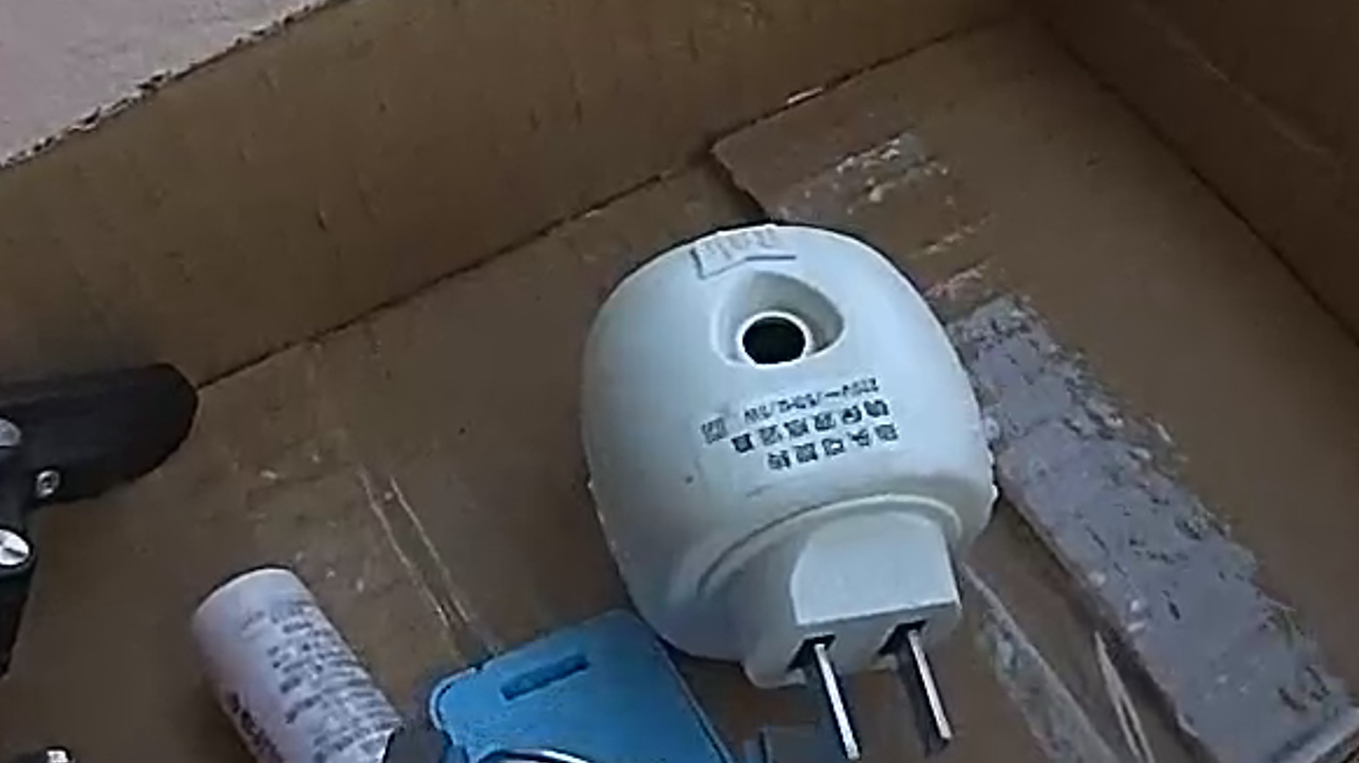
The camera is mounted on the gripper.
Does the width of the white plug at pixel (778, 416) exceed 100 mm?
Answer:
No.
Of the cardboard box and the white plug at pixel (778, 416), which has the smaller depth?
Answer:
white plug
